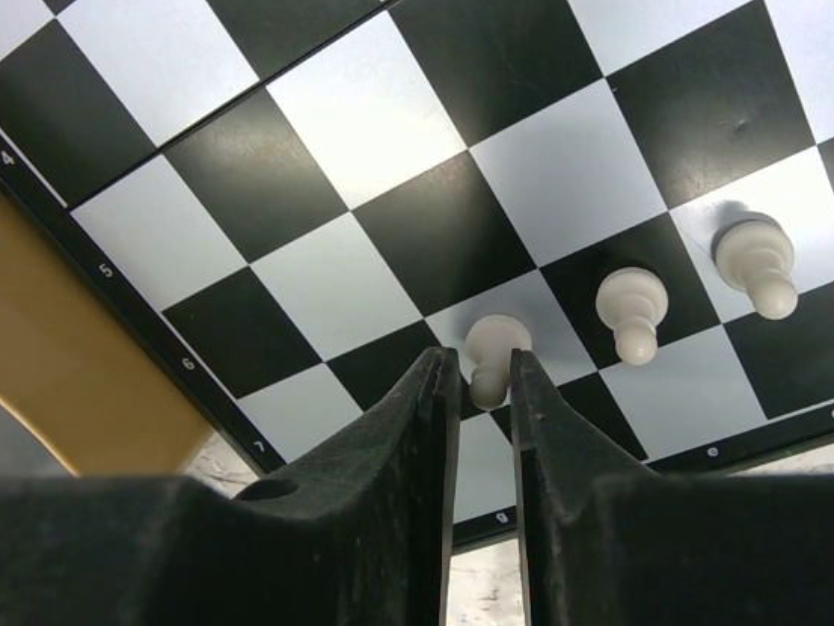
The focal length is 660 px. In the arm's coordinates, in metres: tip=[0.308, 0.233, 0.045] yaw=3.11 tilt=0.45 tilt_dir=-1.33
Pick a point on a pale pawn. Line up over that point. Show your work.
Pale pawn: at (496, 340)
Spot straight below the gripper: (482, 362)
Error right in the image ≈ 0.003 m
Error up in the image ≈ 0.002 m
Image right, in the arm's axes = (cos(yaw), sin(yaw)) = (cos(3.11), sin(3.11)) = (-1.000, 0.032)
Image up, in the arm's axes = (-sin(yaw), cos(yaw)) = (-0.032, -1.000)
Move = error right × image right + error up × image up = 0.003 × (-1.000, 0.032) + 0.002 × (-0.032, -1.000) = (-0.003, -0.002) m
Goal = tip + move = (0.308, 0.233) + (-0.003, -0.002) = (0.305, 0.231) m
Distance to move = √((-0.003)² + (-0.002)²) = 0.004 m
Lined up before the move (within 0.02 m)? 0.004 < 0.02, so yes
